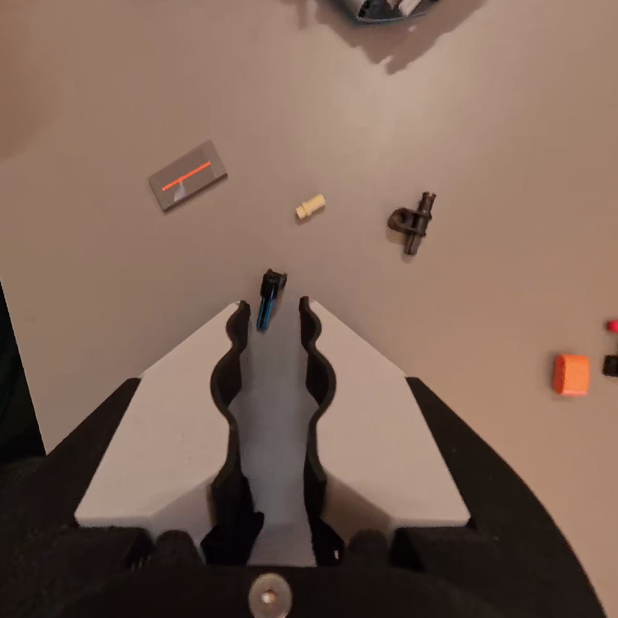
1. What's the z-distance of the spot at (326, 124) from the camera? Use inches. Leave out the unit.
6.4
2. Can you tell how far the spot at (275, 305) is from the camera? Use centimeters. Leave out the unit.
16.1
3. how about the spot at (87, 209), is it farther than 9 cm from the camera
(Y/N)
Y.
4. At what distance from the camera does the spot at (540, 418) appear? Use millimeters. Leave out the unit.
154
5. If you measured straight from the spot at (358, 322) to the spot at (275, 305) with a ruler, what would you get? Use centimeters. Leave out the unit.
3.6
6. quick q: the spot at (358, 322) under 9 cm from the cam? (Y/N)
N.
